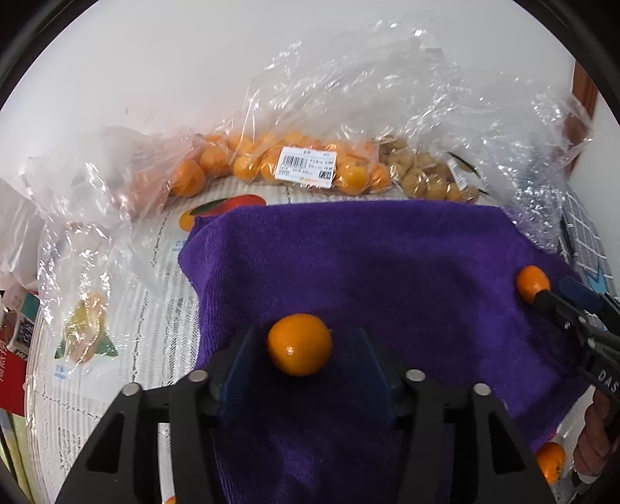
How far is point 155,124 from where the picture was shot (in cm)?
23.4

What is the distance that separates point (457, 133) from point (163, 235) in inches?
12.50

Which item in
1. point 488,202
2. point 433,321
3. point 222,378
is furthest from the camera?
point 488,202

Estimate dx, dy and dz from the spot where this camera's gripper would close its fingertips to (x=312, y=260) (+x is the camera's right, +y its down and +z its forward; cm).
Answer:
(0.4, -4.1, 3.6)

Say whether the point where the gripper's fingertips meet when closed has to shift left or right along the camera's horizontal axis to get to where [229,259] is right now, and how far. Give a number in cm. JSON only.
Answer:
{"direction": "left", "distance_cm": 4.6}

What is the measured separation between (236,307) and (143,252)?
0.122m

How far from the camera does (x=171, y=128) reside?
0.802 feet

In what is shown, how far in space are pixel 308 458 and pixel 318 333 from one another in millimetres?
71

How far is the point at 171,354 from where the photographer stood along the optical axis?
133mm

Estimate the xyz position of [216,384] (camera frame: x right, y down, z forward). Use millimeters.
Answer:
(-31, 39, 71)

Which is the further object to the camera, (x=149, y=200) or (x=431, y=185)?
(x=431, y=185)

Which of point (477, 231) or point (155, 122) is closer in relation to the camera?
point (477, 231)

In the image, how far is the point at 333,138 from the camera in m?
0.222

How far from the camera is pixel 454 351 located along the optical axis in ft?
0.441

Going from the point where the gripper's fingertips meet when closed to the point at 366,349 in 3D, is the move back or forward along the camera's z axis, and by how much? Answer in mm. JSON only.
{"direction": "back", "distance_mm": 41}

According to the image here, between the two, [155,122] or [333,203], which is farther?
[155,122]

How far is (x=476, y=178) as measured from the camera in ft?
0.649

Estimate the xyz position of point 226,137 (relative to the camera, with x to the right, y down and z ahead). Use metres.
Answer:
(-0.089, -0.146, 0.226)

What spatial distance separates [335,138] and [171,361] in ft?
0.809

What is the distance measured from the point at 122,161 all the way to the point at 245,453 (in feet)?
0.772

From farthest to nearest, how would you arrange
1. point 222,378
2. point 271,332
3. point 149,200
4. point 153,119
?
1. point 153,119
2. point 149,200
3. point 271,332
4. point 222,378

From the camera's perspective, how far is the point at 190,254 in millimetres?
161

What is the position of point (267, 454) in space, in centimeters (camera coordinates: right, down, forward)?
(-2.0, 9.5, 9.4)

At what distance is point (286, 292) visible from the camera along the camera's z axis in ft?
0.508

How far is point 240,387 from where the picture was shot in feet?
0.262

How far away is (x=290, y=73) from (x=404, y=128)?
0.464 feet

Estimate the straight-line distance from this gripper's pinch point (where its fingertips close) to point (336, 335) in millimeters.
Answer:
23
